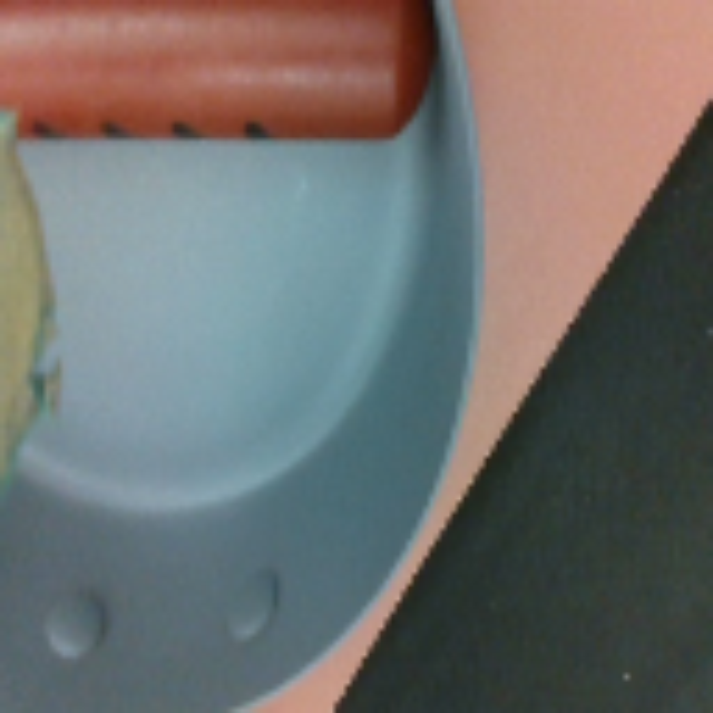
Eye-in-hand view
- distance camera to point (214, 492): 16.2 cm
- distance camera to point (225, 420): 16.3 cm
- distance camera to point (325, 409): 15.7 cm
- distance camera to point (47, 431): 16.0 cm
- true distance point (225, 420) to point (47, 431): 4.1 cm
